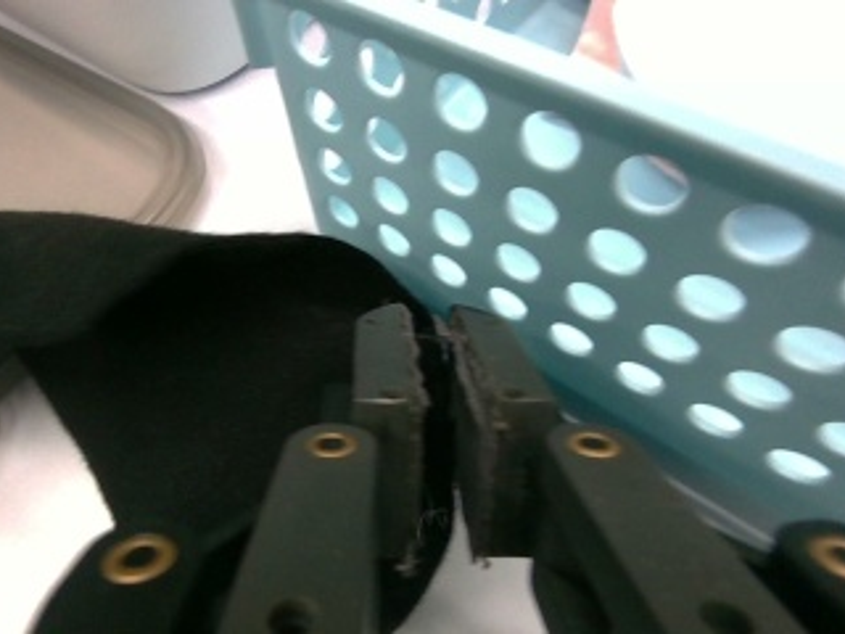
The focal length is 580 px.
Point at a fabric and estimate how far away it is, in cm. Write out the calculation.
Position in the image: (178, 331)
Opposite edges: (100, 482), (127, 225)
Apparent span = √((127 - 100)² + (482 - 225)²) = 258 px
Physical span ≈ 5.4 cm
Depth = focal length · physical span / apparent span = 580 · 5.4 / 258 = 12.1 cm
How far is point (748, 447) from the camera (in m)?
0.107
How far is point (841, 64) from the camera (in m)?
0.159
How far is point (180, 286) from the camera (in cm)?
13.8
